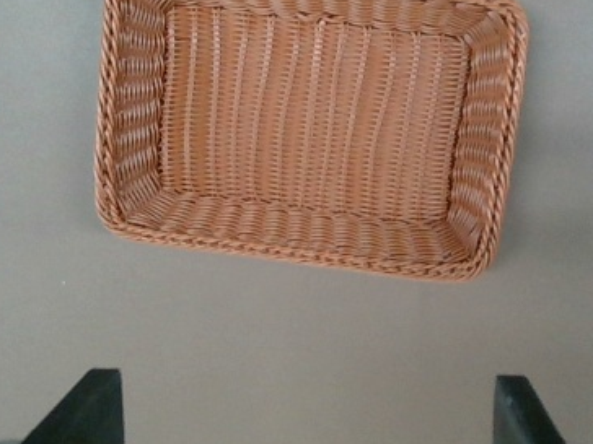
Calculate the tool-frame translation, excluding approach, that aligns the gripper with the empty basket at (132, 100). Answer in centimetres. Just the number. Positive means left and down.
[17.8, -9.0]
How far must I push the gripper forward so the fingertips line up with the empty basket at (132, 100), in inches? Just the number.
15.5
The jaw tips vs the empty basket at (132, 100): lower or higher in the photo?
lower
